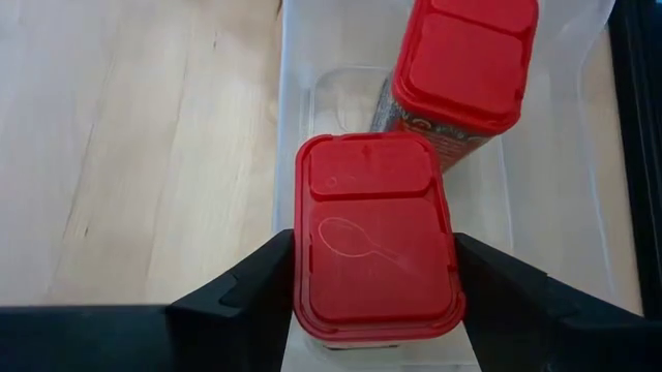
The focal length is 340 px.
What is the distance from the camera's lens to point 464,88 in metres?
0.118

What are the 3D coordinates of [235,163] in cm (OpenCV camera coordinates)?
(-5.8, -1.5, 19.6)

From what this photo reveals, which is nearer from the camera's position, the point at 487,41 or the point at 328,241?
the point at 328,241

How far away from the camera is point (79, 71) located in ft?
0.660

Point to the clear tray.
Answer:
(291, 166)

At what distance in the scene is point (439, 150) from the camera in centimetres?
13.7

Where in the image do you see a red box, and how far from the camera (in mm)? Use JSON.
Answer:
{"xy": [378, 240], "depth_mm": 94}

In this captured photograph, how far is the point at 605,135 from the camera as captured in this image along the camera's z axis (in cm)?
21.9

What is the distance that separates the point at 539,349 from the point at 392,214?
0.155ft

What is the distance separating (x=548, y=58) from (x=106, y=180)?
0.293 m

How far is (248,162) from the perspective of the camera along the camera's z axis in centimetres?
19.7

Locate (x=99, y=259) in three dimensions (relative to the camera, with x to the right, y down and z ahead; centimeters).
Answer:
(-12.7, 3.8, 18.0)

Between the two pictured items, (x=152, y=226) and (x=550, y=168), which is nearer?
(x=152, y=226)

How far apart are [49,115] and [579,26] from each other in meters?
0.352

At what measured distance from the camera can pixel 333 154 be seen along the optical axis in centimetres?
10.6

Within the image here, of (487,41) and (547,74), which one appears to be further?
(547,74)

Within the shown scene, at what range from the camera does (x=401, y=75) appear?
0.394ft

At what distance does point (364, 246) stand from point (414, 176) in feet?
0.088

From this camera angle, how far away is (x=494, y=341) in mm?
77
